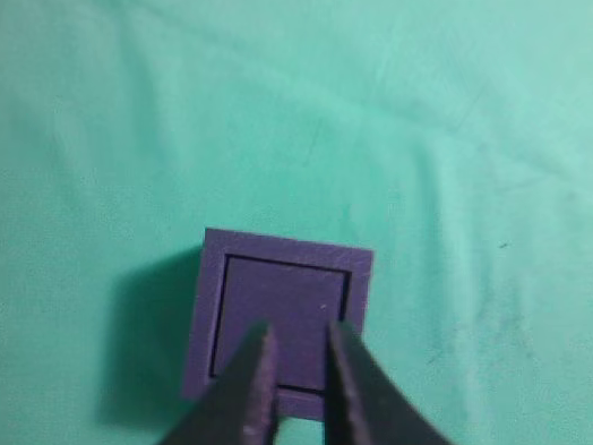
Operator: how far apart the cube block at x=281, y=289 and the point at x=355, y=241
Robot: About 9.0 centimetres.
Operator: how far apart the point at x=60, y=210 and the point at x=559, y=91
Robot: About 31.3 centimetres.
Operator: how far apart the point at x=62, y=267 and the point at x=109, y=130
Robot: About 9.1 centimetres.
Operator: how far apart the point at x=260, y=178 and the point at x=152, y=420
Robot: About 16.1 centimetres.
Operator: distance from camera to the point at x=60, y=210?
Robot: About 35.4 centimetres.
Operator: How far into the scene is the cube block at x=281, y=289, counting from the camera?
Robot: About 26.0 centimetres.
